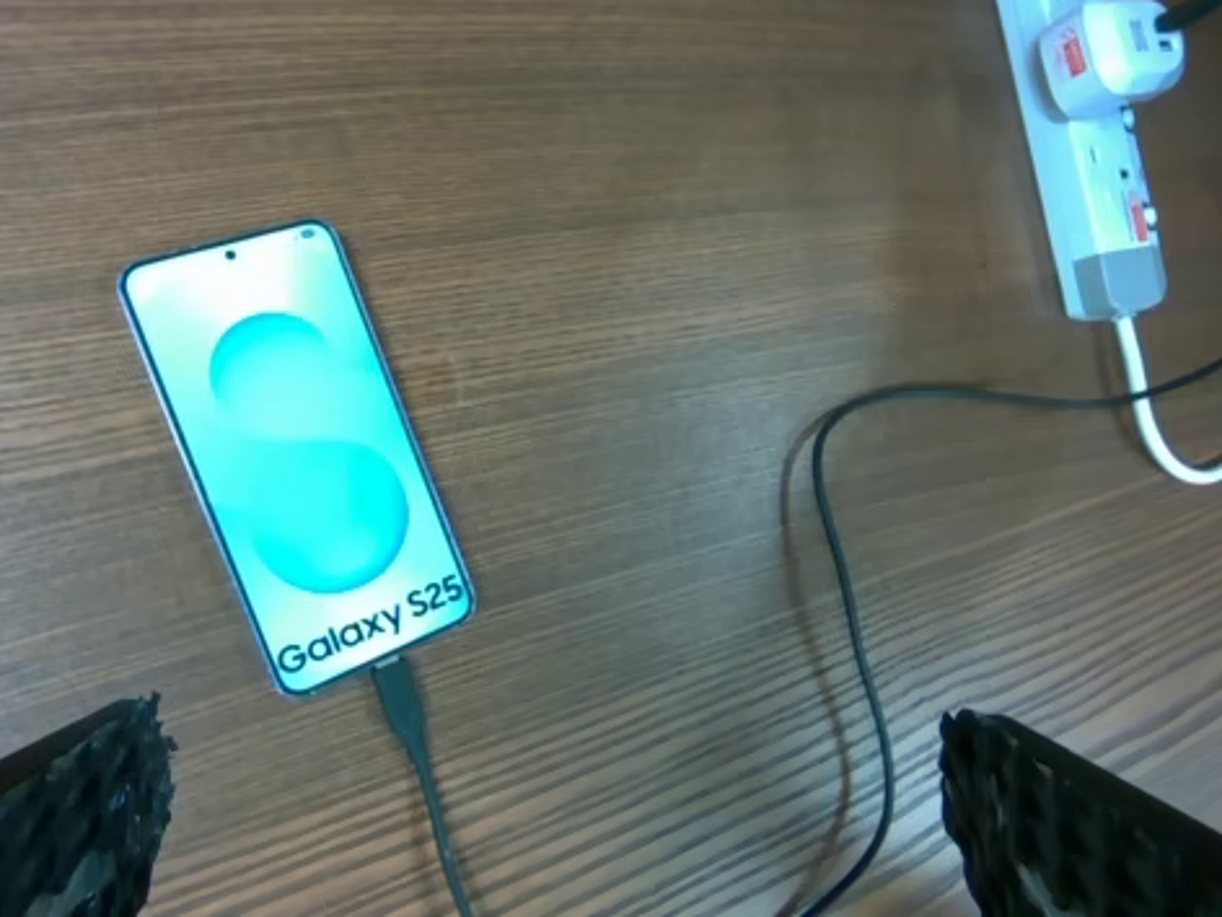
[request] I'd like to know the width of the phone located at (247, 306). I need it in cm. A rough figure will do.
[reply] 7 centimetres
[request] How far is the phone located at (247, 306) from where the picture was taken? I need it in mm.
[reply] Depth: 269 millimetres.
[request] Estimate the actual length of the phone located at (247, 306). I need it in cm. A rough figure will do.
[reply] It's 14 centimetres long.
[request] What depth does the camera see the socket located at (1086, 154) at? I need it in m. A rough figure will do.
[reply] Roughly 0.42 metres from the viewpoint.
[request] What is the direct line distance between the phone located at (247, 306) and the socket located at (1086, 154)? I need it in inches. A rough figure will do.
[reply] Best guess: 16 inches.
